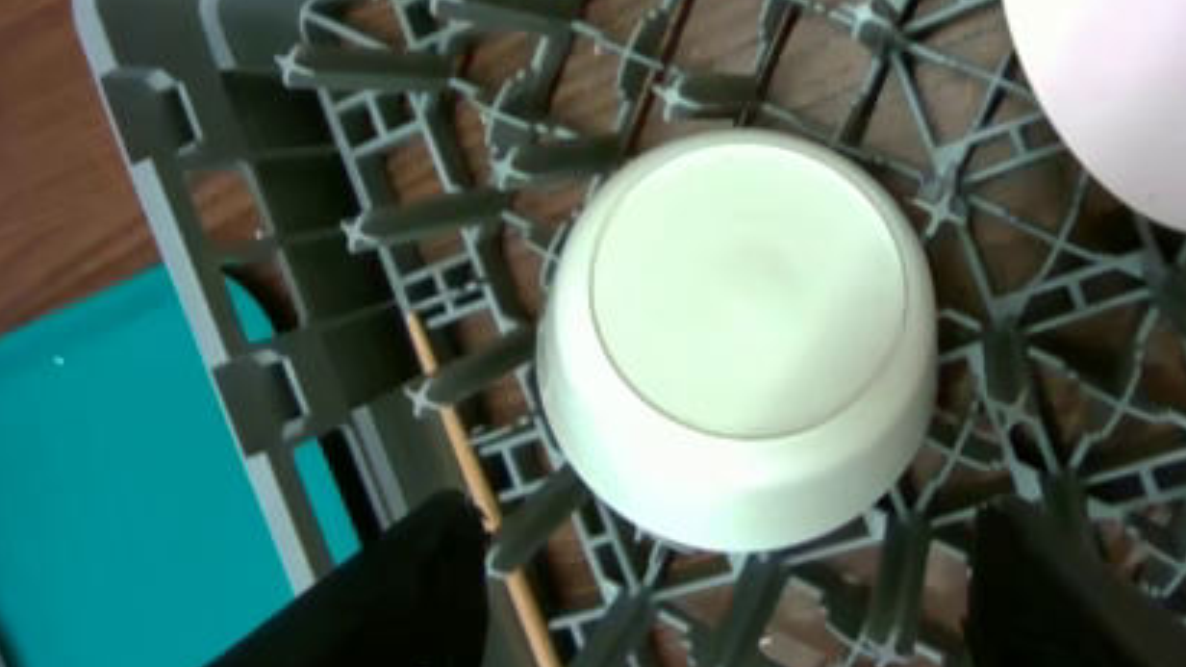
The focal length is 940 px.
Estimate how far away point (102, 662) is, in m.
0.432
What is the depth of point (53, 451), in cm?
42.8
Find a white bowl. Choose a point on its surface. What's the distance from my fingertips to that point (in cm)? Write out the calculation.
Where the fingertips would meet: at (722, 545), depth ≈ 9.5 cm
White bowl: at (737, 353), depth ≈ 23.0 cm
Forward = object depth - fingertip depth = 23.0 - 9.5 = 13.5 cm
Right of the fingertips ≈ 0.3 cm
Down from the fingertips ≈ 0.3 cm
Total distance = sqrt(forward^2 + right^2 + down^2) = sqrt(13.5^2 + 0.3^2 + 0.3^2) = 13.5 cm
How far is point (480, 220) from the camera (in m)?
0.329
